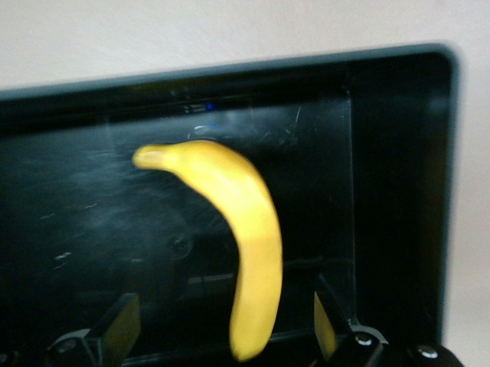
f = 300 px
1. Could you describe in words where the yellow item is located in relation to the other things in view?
The yellow item is inside the black container.
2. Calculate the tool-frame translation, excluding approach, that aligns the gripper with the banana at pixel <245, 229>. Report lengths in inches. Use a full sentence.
Aiming the tool tip at the banana at pixel <245, 229> without moving forward requires 0.3 in right and 1.1 in up.
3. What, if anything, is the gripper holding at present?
The gripper is not holding anything.
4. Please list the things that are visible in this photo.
The photo shows a banana, a black bin, a pale surface and the two fingers of a gripper.
